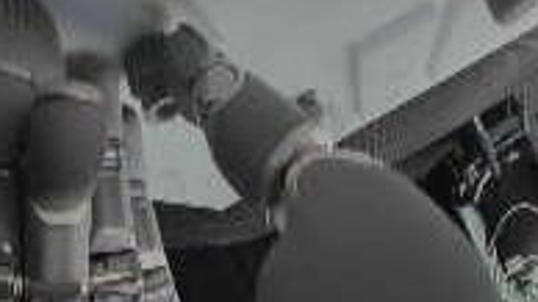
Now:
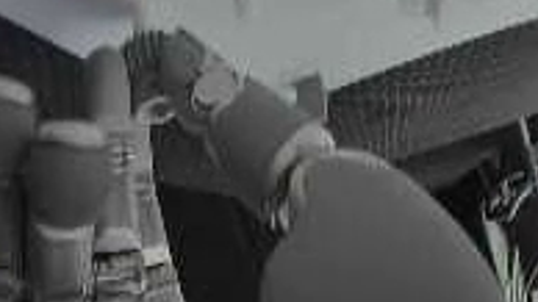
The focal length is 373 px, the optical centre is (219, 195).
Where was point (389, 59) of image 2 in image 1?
[335, 138]
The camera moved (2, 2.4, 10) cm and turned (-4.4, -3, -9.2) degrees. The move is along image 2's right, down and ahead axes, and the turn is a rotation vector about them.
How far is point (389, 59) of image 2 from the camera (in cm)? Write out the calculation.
Match in image 1: (335, 138)
Lens distortion: too large to triangulate
Estimated depth ≈ 23.0 cm
